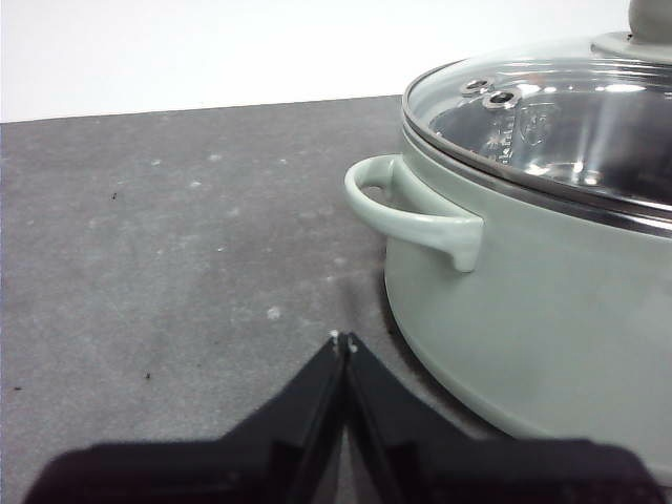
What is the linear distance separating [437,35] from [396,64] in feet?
0.241

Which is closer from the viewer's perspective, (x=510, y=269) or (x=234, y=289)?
(x=510, y=269)

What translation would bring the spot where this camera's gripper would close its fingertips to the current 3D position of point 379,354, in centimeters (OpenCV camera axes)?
(2.1, 3.4, 15.1)

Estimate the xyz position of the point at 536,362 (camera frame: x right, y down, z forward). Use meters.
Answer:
(0.076, 0.043, 0.189)

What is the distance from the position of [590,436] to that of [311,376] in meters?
0.141

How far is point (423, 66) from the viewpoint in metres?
0.752

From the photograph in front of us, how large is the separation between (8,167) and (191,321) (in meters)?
0.389

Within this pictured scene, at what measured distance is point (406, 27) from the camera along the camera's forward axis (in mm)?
715

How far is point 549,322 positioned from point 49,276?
349mm

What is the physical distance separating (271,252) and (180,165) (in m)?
0.222

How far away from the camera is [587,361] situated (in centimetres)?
17.4

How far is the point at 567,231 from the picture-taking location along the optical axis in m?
0.159

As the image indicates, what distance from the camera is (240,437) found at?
79 mm

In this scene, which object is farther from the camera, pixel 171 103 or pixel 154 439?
pixel 171 103

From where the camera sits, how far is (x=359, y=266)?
0.360 meters

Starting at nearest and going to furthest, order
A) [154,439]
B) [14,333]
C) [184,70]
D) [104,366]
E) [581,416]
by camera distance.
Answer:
[581,416]
[154,439]
[104,366]
[14,333]
[184,70]

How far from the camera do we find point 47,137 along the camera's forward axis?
0.625 metres

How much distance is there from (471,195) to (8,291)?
33.8 centimetres

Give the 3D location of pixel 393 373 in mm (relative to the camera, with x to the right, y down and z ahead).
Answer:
(28, 69, 272)

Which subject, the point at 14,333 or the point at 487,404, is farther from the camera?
the point at 14,333

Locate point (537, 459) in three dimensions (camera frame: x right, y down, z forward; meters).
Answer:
(0.022, 0.024, 0.055)

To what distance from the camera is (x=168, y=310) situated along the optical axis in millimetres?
323

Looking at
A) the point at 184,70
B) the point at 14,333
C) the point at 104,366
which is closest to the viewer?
the point at 104,366

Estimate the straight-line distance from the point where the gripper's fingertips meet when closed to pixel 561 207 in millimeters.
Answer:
87

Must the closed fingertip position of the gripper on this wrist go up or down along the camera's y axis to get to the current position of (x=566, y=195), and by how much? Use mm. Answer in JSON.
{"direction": "up", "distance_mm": 45}

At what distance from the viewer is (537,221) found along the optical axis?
0.165 metres

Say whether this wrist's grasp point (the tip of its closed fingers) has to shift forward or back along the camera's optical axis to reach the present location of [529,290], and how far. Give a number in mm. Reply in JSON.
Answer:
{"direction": "forward", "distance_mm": 45}
